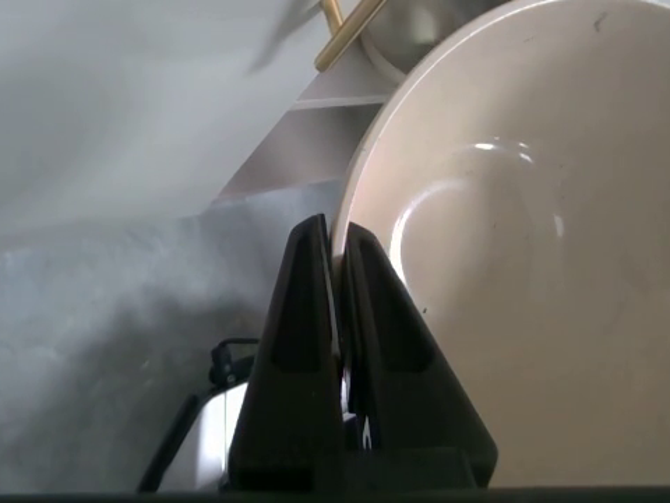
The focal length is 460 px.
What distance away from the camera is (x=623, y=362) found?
0.159 m

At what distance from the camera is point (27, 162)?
0.308m

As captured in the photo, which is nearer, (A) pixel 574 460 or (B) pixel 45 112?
(A) pixel 574 460

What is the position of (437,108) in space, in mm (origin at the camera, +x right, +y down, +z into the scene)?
(30, -42, 138)

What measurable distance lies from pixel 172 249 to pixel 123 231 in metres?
0.081

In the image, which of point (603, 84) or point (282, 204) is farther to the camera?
point (282, 204)

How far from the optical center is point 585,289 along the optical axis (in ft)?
0.556

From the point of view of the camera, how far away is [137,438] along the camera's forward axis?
2.140 feet

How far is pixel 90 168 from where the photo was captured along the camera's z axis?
0.363 meters

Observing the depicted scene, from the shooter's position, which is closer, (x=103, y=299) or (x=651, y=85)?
(x=651, y=85)

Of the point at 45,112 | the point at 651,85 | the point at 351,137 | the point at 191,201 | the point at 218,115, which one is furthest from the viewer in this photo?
the point at 351,137

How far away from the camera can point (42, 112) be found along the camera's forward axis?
9.97 inches

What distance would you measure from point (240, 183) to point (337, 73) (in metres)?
0.273

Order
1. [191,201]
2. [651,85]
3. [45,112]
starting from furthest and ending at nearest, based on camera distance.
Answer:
[191,201] > [45,112] > [651,85]

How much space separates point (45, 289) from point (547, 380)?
67.7 cm

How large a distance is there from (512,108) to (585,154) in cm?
3.3

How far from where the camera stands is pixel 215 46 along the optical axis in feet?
0.841

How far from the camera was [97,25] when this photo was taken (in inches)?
7.84

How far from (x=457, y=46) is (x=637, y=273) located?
0.105m

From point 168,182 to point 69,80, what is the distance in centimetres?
24.6

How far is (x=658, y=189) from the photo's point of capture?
6.18 inches

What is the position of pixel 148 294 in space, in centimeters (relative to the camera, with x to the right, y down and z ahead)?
(-29.7, 6.7, 70.4)

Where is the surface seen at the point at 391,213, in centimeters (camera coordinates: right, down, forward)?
(1.9, -1.3, 15.5)
